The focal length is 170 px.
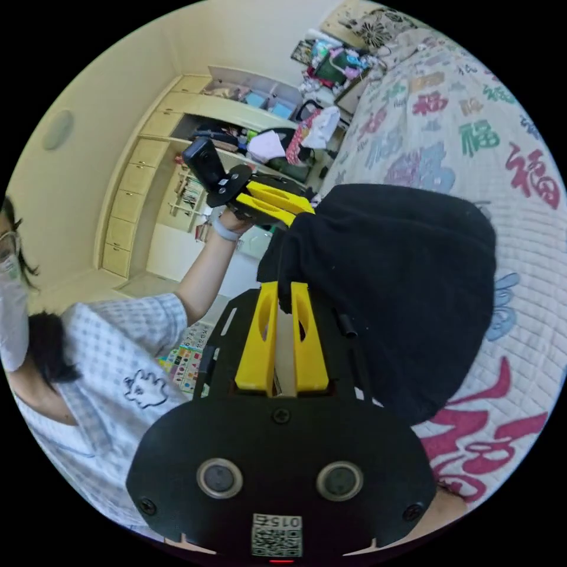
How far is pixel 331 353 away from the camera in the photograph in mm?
71

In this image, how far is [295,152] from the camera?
1.081m

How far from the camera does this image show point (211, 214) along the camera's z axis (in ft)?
7.577

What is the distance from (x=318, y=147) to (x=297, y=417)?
1.387 metres

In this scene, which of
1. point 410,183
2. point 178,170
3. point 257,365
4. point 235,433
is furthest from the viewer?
point 178,170

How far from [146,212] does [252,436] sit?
2.963 metres

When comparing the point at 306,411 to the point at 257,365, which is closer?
the point at 306,411

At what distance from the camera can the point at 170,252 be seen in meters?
2.417

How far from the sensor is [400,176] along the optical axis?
258 millimetres

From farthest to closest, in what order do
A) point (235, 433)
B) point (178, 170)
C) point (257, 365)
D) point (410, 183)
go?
point (178, 170) > point (410, 183) > point (257, 365) > point (235, 433)

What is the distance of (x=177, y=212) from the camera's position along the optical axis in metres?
2.237

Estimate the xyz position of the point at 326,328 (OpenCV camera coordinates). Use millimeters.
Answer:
(21, 21, 83)

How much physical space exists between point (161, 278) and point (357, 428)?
331.8cm

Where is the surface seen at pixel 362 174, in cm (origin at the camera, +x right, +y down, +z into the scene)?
(23.2, -33.8, 40.1)

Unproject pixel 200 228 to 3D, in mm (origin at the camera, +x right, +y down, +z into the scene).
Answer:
(-1143, -796, 2016)

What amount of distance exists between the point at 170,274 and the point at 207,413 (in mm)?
3216

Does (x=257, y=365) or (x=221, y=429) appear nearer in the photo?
(x=221, y=429)

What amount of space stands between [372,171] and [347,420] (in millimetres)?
529

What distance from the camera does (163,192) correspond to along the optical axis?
6.587 ft

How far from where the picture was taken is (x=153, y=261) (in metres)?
2.401

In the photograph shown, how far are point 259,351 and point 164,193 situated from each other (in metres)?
3.203

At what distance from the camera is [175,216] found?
2.253 metres
